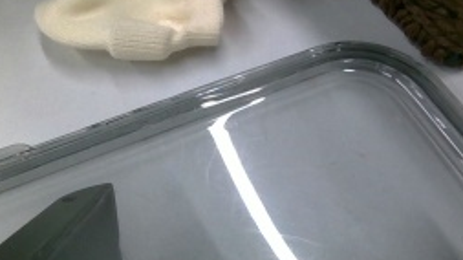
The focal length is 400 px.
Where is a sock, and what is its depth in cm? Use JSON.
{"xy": [136, 4], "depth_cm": 14.0}
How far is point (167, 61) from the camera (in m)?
0.141
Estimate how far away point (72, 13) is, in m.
0.139
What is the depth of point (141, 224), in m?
0.111
